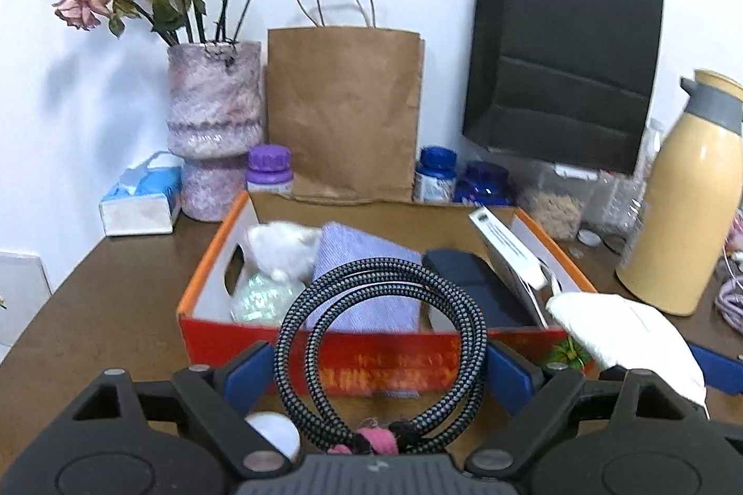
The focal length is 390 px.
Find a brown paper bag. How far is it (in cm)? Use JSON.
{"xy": [343, 90], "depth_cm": 46.0}
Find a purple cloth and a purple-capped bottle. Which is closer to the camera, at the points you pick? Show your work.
Purple cloth: pixel (343, 243), depth ≈ 32.8 cm
Purple-capped bottle: pixel (270, 163), depth ≈ 44.7 cm
Compare the depths: 32.8 < 44.7
Closer to the camera: purple cloth
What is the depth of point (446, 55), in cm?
51.1
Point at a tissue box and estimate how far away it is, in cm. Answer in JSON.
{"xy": [142, 208], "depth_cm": 42.4}
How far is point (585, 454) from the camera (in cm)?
5.5
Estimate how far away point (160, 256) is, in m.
0.404
